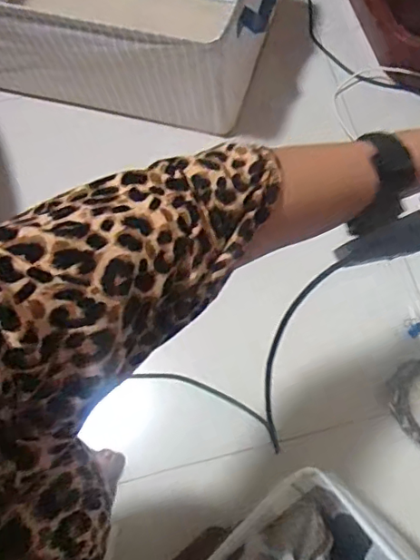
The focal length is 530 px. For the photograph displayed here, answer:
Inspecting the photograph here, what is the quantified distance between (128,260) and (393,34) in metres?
0.65

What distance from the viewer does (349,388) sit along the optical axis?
0.64 metres

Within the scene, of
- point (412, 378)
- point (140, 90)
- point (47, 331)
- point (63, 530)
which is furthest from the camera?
point (140, 90)

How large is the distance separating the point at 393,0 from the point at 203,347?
21.08 inches

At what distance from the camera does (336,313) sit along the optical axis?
0.66 metres

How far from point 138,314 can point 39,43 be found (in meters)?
0.58

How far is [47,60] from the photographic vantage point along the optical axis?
73.8 cm

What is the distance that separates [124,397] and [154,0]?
0.67 meters

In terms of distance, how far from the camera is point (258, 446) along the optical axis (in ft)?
2.06

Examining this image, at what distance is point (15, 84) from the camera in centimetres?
81.3

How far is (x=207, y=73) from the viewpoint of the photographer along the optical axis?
26.13 inches

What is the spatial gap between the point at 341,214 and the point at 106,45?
0.45 meters

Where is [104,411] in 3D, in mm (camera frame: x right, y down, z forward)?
(-125, 158, 669)

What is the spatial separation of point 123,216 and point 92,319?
5.6cm

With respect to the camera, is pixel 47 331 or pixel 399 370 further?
pixel 399 370

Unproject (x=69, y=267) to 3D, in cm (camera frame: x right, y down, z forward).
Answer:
(-6.1, -0.6, 24.0)

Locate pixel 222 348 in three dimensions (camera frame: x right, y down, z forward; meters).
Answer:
(0.018, 0.083, 0.658)

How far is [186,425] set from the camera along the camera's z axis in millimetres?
652

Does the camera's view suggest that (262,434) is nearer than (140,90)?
Yes

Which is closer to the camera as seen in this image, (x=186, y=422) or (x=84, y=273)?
(x=84, y=273)

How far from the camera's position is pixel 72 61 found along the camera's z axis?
28.56 inches

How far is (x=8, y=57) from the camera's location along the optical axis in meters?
0.76

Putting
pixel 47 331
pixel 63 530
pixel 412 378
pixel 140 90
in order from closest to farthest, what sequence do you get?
pixel 47 331 → pixel 63 530 → pixel 412 378 → pixel 140 90
